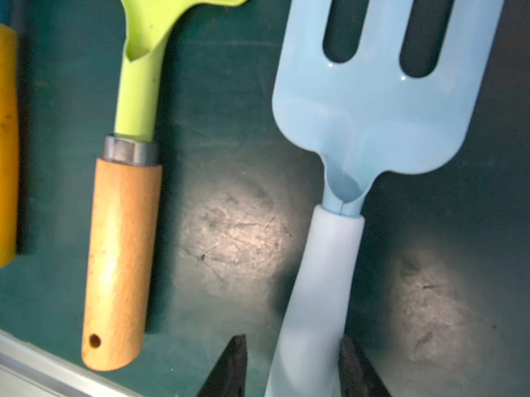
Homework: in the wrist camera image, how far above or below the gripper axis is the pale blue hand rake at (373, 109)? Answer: Up by 7.2 cm.
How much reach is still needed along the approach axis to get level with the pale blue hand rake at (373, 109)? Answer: Around 3.8 cm.
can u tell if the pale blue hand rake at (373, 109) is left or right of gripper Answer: Right.
